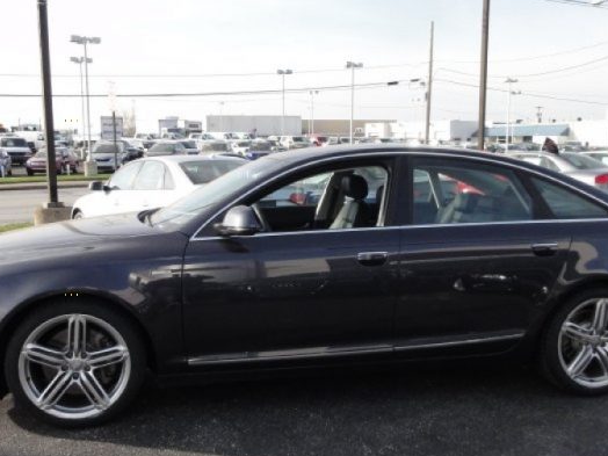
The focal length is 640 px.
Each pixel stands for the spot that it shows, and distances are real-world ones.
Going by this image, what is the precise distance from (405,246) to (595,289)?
128 cm

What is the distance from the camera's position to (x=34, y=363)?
11.3 ft

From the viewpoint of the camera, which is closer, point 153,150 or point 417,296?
point 417,296

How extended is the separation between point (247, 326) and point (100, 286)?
32.5 inches

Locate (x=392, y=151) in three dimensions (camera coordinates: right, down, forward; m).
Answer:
(0.55, -0.48, 3.98)

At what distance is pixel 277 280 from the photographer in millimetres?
3536

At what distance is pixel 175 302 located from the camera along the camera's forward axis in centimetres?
345

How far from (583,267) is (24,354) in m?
3.28

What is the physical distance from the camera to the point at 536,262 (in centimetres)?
387

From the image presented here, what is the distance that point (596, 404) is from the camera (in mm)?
3914

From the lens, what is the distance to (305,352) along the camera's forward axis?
3613 millimetres

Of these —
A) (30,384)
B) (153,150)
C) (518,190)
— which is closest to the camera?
(30,384)

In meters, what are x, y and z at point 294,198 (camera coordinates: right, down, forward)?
(-0.07, -0.20, 4.48)

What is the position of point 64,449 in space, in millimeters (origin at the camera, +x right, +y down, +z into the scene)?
(-1250, 1156, 3285)

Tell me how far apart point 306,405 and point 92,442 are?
124 centimetres

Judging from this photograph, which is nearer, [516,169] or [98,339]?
[98,339]

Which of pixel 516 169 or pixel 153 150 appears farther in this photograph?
pixel 153 150

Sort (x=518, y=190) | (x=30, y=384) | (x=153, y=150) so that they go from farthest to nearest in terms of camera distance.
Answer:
(x=153, y=150) > (x=518, y=190) > (x=30, y=384)

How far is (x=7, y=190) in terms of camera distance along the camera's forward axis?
76.5 ft

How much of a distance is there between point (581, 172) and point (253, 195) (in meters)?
11.2

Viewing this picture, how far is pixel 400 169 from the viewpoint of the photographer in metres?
3.91

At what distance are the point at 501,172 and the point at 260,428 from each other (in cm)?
219

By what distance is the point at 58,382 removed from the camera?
11.3ft
